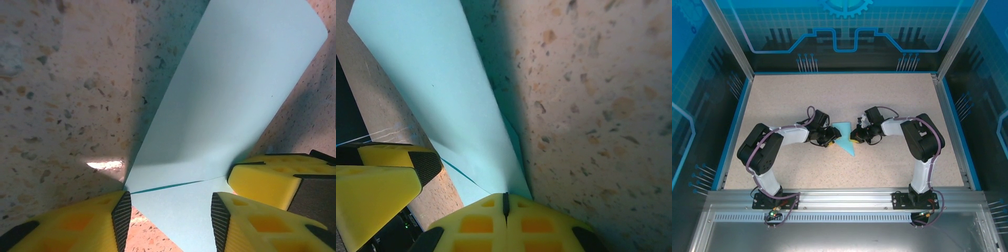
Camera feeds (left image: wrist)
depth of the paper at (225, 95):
107 mm
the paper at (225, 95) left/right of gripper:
right
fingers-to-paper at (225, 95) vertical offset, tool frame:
up: 38 mm
